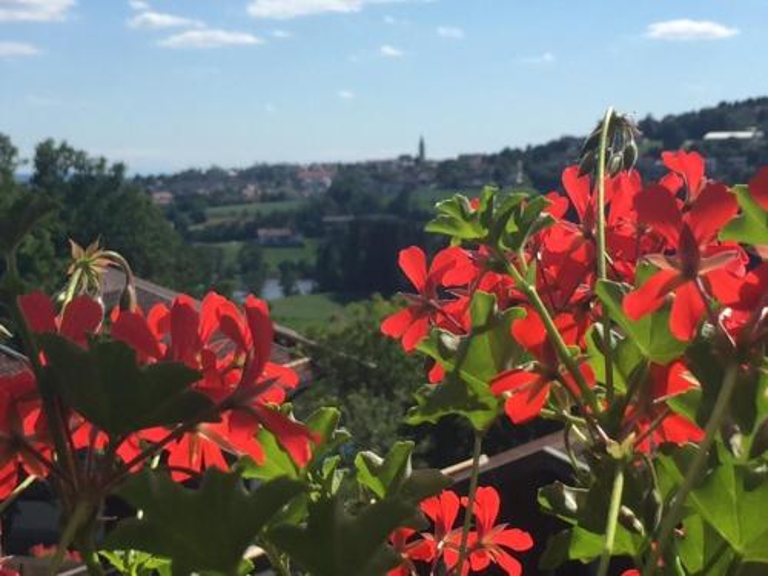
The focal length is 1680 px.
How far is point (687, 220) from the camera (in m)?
0.601
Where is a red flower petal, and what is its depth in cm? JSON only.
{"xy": [260, 331], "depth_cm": 56.3}
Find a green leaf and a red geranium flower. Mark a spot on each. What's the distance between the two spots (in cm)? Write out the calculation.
Green leaf: at (122, 386), depth ≈ 50.2 cm
Red geranium flower: at (685, 255), depth ≈ 57.3 cm
Difference in the image plane ≈ 18.5 cm
Depth difference = 57.3 - 50.2 = 7.1 cm
Straight-line distance = √(difference in the image plane² + depth difference²) = √(18.5² + 7.1²) = 19.8 cm
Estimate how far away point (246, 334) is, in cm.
58.1
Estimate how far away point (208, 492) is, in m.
0.499
